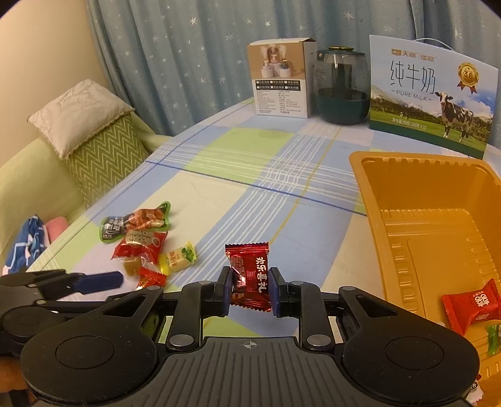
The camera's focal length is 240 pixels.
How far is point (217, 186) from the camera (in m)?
0.35
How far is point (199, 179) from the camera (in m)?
0.37
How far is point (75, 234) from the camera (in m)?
0.33
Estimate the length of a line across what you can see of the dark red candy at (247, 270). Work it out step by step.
Physical span ≈ 4.3 cm
Edge pixels: (246, 243), (250, 308)
Span in the image = sqrt((250 - 246)^2 + (308 - 243)^2) = 65 px
